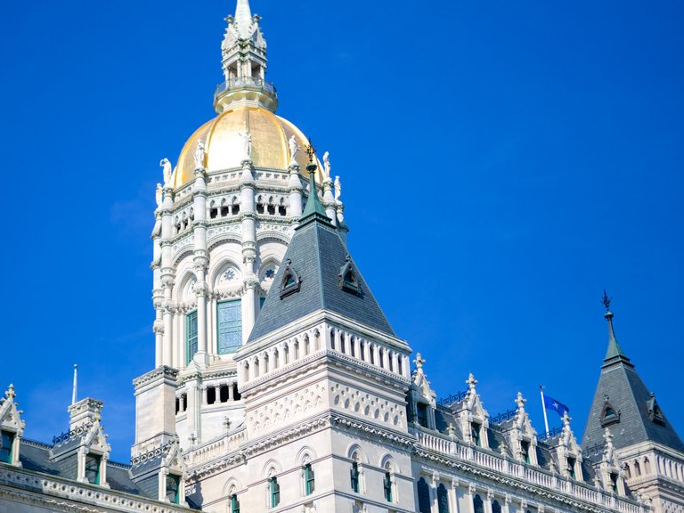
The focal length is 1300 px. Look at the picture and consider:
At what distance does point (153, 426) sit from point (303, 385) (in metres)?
13.9

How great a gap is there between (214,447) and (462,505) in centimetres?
1168

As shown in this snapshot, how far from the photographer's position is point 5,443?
166 feet

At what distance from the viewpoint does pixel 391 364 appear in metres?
57.0

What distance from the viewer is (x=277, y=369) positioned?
55.5 metres

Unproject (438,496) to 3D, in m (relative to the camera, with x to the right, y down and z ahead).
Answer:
(4.34, 10.78, 58.46)

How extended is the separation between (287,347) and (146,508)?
29.3 ft

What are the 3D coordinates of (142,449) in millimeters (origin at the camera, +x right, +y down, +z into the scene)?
(-9993, 9641, 64676)

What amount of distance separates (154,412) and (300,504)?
14.9 meters

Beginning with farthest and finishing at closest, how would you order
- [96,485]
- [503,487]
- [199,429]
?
[199,429], [503,487], [96,485]

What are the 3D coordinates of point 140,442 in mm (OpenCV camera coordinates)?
(-10209, 9401, 65483)

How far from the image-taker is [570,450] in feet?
228

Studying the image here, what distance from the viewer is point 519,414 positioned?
67.5 meters

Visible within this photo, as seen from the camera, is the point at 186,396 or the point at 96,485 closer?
the point at 96,485

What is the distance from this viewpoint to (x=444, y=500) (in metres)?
58.8

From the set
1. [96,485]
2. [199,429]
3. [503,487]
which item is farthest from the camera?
[199,429]

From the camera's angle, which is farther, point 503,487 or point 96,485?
point 503,487

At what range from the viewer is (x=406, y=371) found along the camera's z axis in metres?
57.8

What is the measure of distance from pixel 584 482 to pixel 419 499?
15307 mm

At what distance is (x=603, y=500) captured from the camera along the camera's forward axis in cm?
6955

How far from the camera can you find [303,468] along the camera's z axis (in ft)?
174

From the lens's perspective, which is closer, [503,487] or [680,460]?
[503,487]

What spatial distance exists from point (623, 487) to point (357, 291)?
23983 millimetres
